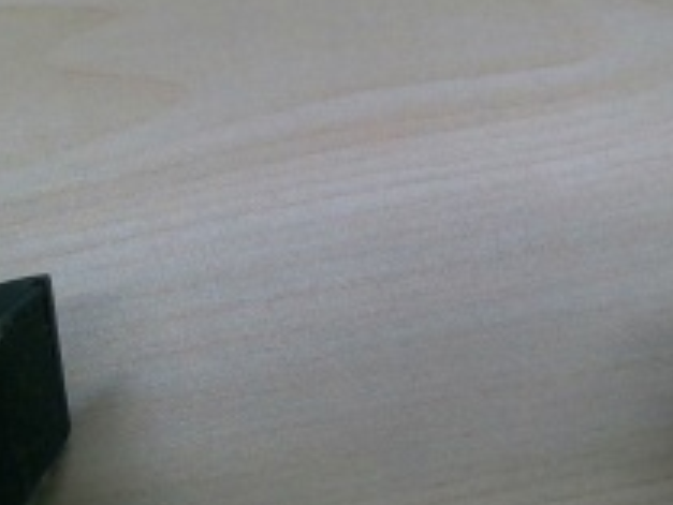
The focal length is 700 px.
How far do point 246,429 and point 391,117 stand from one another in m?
0.070

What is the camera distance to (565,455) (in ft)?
0.392

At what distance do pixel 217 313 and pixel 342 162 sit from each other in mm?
40

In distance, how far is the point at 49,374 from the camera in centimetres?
8.9

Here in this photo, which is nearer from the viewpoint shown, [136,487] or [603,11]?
[136,487]

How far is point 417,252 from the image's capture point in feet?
0.441

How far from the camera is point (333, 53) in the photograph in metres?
0.155

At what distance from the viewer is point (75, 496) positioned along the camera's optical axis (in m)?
0.107

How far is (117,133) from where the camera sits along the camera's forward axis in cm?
14.6

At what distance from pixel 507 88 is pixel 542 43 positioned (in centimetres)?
1.5

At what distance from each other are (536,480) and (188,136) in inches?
3.72

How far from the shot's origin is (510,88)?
0.150 meters

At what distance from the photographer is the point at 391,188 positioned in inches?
5.52

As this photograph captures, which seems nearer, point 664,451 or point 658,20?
point 664,451

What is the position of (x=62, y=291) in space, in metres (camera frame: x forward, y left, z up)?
(0.132, 0.052, -0.007)

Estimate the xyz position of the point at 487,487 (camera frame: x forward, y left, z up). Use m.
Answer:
(0.117, -0.026, -0.040)

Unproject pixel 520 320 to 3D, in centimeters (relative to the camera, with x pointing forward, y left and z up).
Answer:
(12.9, -3.4, -1.3)

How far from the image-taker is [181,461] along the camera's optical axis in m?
0.119

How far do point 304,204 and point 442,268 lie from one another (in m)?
0.030

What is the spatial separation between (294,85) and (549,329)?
73mm
